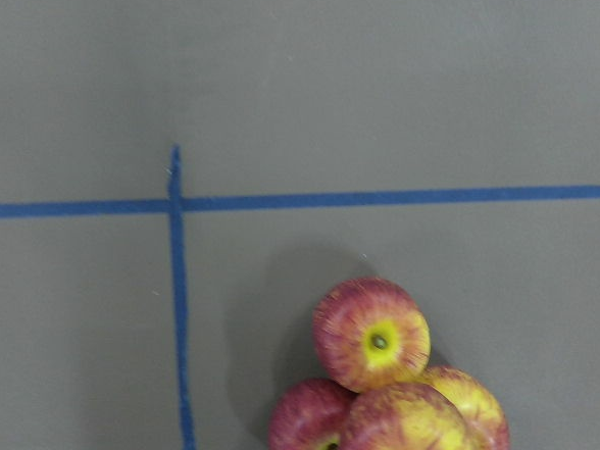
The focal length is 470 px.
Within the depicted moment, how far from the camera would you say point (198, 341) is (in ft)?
0.998

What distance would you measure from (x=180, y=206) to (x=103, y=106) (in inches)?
3.17

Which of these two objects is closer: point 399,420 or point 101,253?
point 399,420

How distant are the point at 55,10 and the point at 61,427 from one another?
0.269 m

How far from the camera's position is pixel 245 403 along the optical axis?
12.01 inches

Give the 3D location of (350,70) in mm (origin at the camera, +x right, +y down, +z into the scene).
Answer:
(33, -101, 310)

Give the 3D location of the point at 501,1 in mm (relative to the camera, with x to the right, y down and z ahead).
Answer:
(134, -149, 315)

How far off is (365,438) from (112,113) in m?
0.243

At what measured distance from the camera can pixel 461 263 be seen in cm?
31.2

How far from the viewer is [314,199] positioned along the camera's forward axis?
1.005ft

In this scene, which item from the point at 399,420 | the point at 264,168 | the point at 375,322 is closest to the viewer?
the point at 399,420

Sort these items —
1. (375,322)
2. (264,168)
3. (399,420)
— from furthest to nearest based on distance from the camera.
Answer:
(264,168)
(375,322)
(399,420)

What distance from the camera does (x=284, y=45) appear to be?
309mm

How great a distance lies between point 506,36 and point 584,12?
57mm

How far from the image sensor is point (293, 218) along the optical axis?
30.6 centimetres

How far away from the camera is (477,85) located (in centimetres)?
31.3

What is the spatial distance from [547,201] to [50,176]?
1.069 ft

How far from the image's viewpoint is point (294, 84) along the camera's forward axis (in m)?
0.309

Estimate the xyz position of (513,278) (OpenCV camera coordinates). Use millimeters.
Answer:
(143, 36, 314)

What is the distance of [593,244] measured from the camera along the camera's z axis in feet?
1.039

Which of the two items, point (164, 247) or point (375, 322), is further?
point (164, 247)

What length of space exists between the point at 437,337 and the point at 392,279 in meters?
0.049
